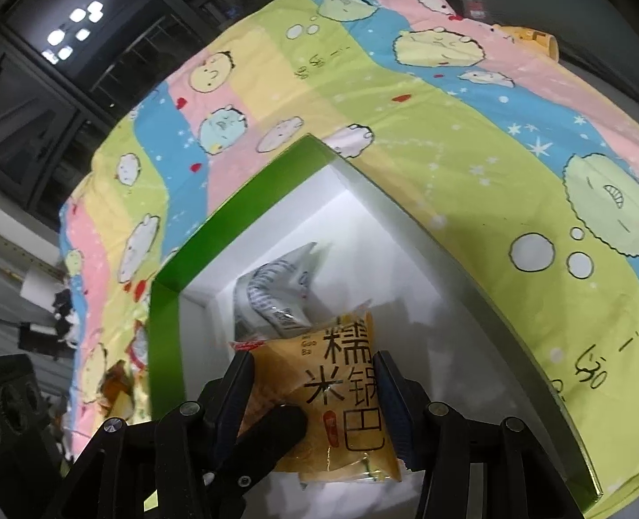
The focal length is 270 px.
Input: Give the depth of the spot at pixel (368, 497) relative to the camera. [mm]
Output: 111mm
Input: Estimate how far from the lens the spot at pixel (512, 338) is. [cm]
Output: 7.2cm
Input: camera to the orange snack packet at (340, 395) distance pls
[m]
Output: 0.096m
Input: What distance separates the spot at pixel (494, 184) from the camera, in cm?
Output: 18.2cm
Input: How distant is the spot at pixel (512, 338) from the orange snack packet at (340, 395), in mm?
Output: 67mm
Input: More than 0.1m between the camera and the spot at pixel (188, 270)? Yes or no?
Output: yes
